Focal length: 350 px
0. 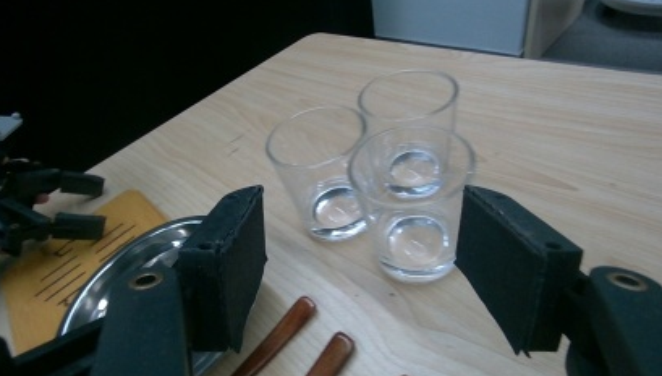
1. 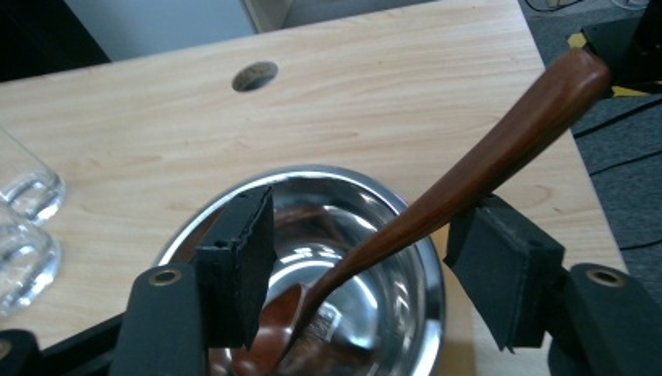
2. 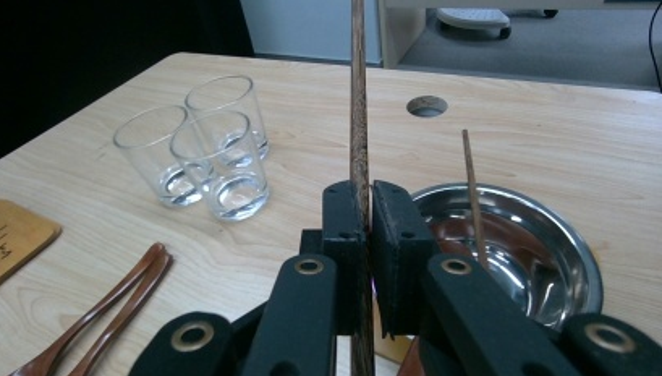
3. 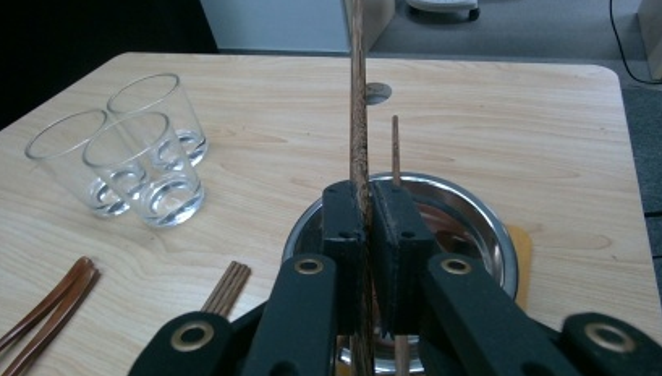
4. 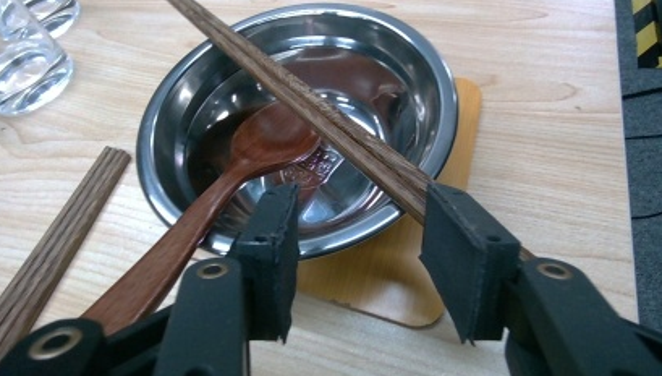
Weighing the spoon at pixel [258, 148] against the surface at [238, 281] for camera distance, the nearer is the surface at [238, 281].
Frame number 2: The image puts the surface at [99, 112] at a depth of 57.3 centimeters.
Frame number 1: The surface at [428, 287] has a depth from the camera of 13.2 centimeters.
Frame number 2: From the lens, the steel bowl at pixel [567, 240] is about 22.1 centimeters away.
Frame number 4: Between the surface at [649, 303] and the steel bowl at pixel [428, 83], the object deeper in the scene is the surface at [649, 303].
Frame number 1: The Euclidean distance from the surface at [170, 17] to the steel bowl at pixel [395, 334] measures 171.8 centimeters.
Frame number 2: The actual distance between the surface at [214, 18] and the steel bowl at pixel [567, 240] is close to 167.4 centimeters.
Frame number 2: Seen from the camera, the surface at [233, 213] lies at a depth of 34.2 centimeters.
